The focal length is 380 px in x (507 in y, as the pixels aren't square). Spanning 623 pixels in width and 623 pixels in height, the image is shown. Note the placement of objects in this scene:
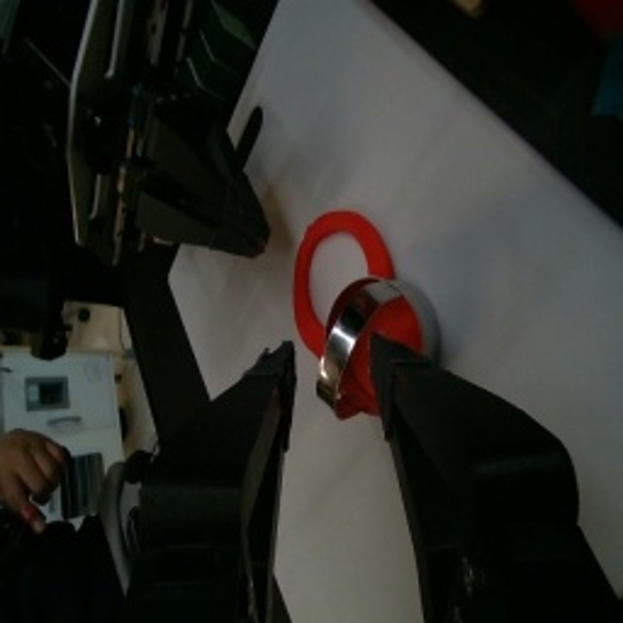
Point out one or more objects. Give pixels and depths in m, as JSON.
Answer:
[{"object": "cutter", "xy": [397, 320], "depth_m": 0.182}]

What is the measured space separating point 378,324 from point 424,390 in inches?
3.04

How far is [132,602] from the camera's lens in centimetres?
6.5

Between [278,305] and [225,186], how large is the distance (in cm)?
9.1

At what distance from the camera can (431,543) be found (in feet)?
0.332

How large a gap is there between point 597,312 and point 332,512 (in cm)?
18.0

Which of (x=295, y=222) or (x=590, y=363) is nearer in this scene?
(x=590, y=363)

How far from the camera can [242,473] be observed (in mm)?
72

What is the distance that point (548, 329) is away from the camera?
183 millimetres

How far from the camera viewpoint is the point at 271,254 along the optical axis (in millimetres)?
311

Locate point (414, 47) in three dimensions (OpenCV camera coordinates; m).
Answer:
(0.064, -0.122, 0.233)

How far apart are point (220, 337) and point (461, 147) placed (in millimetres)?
236

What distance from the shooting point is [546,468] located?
0.071 meters

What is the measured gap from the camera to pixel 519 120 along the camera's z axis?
0.194 metres

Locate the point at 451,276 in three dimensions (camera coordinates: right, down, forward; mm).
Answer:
(79, -15, 214)

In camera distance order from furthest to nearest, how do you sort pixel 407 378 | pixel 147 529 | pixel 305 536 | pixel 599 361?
pixel 305 536 > pixel 599 361 > pixel 407 378 > pixel 147 529

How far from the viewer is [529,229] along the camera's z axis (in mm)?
190
